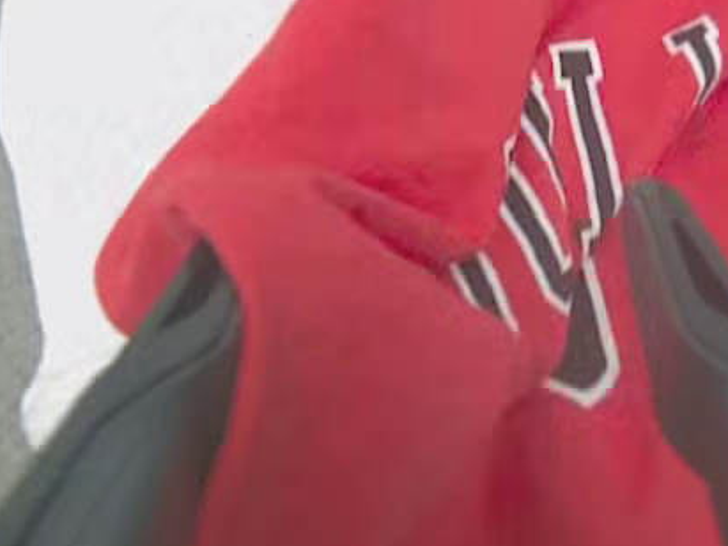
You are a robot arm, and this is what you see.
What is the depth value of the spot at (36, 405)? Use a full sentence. The camera is separated from the spot at (36, 405) by 7.2 inches.
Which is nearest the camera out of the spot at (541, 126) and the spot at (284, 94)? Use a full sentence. Checking the spot at (541, 126) against the spot at (284, 94), the one with less depth is the spot at (284, 94).
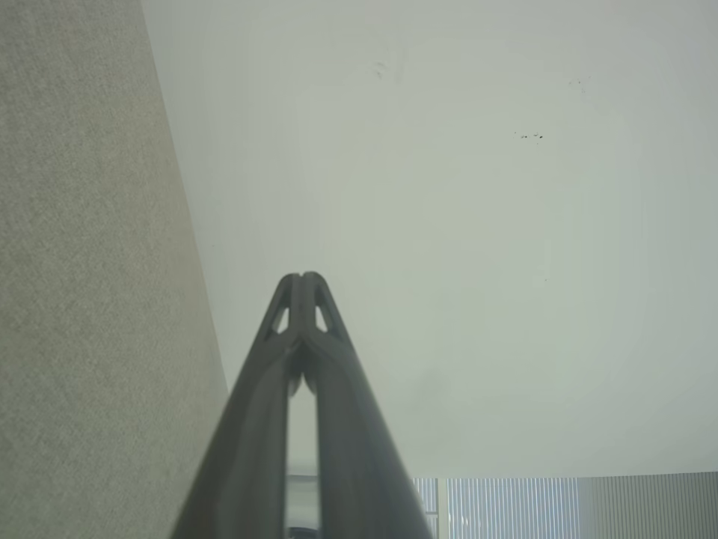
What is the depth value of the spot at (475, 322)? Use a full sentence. The camera is separated from the spot at (475, 322) by 33.9 inches.
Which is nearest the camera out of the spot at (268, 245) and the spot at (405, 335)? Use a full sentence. Checking the spot at (268, 245) against the spot at (405, 335), the one with less depth is the spot at (268, 245).
